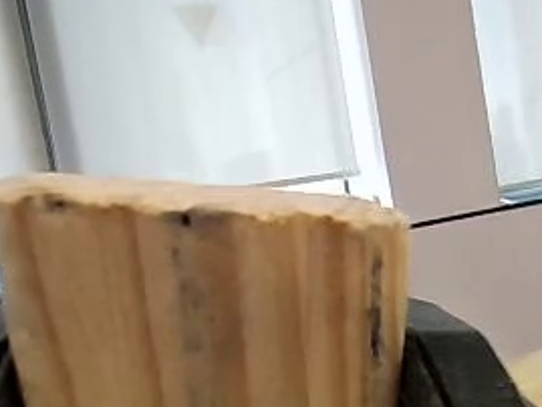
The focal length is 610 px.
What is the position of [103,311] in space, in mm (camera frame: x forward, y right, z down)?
(62, -17, 11)

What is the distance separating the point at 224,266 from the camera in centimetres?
6.3

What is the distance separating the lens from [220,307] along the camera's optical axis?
0.063 meters

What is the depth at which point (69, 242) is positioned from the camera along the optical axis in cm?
6.0

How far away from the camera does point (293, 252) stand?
6.3 centimetres

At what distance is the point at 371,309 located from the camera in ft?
0.221

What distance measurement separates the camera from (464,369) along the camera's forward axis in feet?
0.220

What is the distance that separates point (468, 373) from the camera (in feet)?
0.218

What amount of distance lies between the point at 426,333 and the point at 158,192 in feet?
0.116

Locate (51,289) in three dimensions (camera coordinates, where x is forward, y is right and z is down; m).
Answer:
(0.061, -0.023, 0.009)

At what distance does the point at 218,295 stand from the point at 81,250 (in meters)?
0.015

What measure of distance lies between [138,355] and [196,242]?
0.014 meters

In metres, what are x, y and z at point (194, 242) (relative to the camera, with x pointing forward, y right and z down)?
(0.062, -0.008, 0.004)

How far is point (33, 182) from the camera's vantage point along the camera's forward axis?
6.3cm

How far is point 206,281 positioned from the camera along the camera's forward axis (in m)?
0.062
